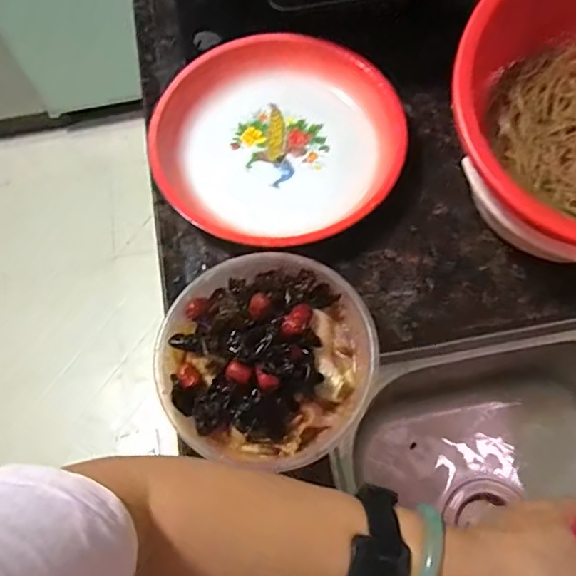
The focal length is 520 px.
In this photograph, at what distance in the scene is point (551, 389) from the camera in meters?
0.64

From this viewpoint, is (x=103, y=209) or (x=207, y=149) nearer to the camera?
(x=207, y=149)

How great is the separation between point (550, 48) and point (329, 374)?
1.291ft

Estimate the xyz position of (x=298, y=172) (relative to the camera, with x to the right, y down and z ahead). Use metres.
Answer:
(0.012, -0.129, 0.583)

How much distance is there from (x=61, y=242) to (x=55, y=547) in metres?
1.63

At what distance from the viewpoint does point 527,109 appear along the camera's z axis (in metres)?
0.51

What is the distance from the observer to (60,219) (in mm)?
1673

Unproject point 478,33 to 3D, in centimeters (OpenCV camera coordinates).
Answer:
(16.5, -22.0, 45.1)

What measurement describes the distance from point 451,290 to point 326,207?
0.16 m

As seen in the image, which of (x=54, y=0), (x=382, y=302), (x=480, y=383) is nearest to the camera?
(x=382, y=302)

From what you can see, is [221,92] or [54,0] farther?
[54,0]

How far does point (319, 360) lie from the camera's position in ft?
1.49

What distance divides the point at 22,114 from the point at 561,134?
1.57m

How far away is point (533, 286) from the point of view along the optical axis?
1.719 ft

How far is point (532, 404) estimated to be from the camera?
66.1 centimetres

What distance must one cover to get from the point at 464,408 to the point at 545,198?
0.968 ft

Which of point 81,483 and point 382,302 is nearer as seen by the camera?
point 81,483

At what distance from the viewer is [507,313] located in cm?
52.1

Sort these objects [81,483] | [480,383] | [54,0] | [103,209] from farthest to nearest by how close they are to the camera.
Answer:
1. [103,209]
2. [54,0]
3. [480,383]
4. [81,483]

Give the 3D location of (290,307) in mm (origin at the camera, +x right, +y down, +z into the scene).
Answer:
(2, 17, 459)

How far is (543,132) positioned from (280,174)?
0.885ft

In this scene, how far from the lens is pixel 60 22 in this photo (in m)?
1.48

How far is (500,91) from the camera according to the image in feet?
1.71
